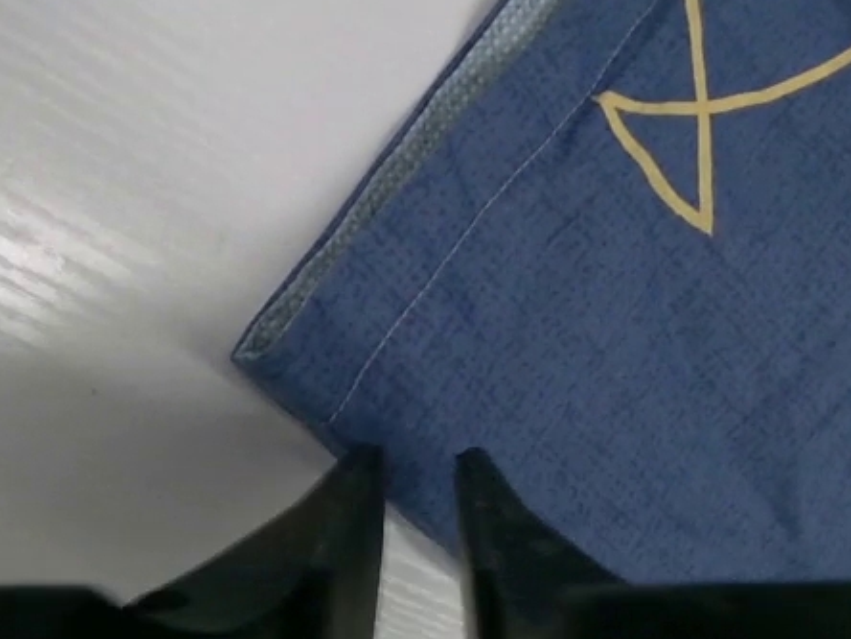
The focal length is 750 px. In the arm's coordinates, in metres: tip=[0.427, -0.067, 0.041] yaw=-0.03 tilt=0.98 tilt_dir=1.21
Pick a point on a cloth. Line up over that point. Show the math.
Cloth: pixel (702, 248)
Going straight down, the gripper lands at: (371, 451)
Gap right in the image ≈ 0.094 m
Gap up in the image ≈ 0.054 m
Image right, in the arm's axes = (cos(yaw), sin(yaw)) = (cos(-0.03), sin(-0.03)) = (1.000, -0.030)
Image up, in the arm's axes = (-sin(yaw), cos(yaw)) = (0.030, 1.000)
Move = gap right × image right + gap up × image up = 0.094 × (1.000, -0.030) + 0.054 × (0.030, 1.000) = (0.096, 0.051) m
Goal = tip + move = (0.427, -0.067) + (0.096, 0.051) = (0.523, -0.016) m
Distance to move = √(0.096² + 0.051²) = 0.109 m
Lined up to begin with (within 0.02 m)? 0.109 ≥ 0.02, so no
